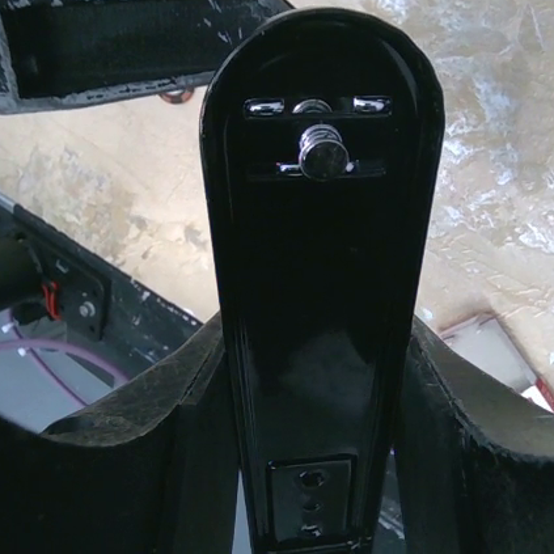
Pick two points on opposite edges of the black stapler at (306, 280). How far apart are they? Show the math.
Real size ≈ 3.2 cm
Endpoints: (218, 280), (418, 280)
Size in the image = 418 - 218 = 200 px
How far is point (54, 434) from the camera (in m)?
0.067
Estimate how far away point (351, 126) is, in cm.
7.3
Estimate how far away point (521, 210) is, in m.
0.298
